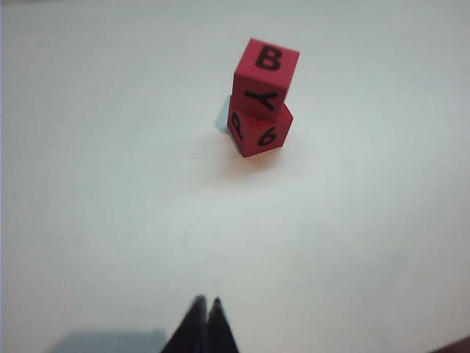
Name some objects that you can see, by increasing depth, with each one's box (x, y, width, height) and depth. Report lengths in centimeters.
red letter cube: [232, 39, 68, 82], 29.7 cm
red letter cube: [228, 97, 65, 60], 33.5 cm

